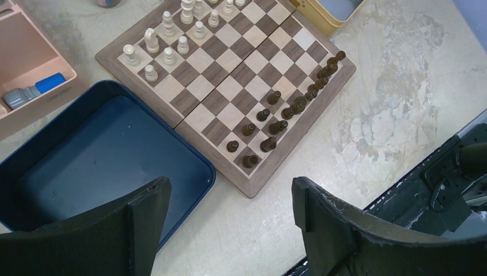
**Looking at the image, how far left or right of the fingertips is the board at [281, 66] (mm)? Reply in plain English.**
I need to move sideways to line up with the board at [281, 66], and the move is 62 mm right.

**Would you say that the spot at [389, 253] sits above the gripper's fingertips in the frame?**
No.

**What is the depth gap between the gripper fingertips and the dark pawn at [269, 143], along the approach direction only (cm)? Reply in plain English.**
The remaining forward travel before the fingers are even with the dark pawn at [269, 143] is 13.9 cm.

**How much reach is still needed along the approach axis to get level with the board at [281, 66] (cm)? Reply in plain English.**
Along where the gripper points, the separation between its tips and the board at [281, 66] is 26.3 cm.

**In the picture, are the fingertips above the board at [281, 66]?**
No.

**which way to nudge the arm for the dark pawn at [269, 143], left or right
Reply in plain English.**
For alignment with the dark pawn at [269, 143], the direction of travel is right.

